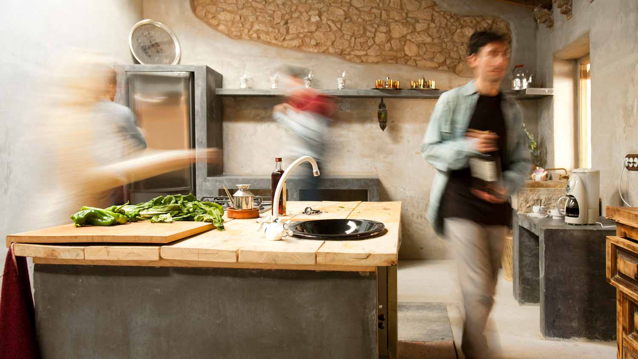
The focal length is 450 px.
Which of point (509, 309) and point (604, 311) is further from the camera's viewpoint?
point (509, 309)

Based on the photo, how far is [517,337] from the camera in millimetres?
3113

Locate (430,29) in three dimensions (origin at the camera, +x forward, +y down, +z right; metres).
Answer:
(5.62, -1.86, 1.39)

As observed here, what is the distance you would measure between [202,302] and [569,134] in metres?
4.75

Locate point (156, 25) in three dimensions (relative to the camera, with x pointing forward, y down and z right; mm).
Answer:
(5602, -1907, -2012)

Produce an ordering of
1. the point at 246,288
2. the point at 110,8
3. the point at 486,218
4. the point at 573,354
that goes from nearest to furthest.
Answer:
the point at 246,288 < the point at 486,218 < the point at 573,354 < the point at 110,8

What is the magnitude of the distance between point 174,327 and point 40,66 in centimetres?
312

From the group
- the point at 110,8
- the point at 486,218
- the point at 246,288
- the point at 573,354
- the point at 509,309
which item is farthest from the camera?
the point at 110,8

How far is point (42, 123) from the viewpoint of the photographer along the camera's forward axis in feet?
12.3

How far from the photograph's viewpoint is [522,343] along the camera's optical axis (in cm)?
302

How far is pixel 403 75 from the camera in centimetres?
564

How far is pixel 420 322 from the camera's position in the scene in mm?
3346

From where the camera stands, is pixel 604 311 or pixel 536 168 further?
pixel 536 168

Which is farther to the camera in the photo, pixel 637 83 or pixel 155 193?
pixel 155 193

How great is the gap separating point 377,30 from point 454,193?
4056mm

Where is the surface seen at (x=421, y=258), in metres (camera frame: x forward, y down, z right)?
(5.76, 1.01, 1.31)

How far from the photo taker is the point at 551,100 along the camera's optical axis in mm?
5102

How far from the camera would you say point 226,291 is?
172cm

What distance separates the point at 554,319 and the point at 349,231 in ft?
5.76

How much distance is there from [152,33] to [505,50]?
4750mm

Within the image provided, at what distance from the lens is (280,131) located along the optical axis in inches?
227

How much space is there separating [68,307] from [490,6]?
220 inches

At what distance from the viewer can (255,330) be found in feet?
5.60
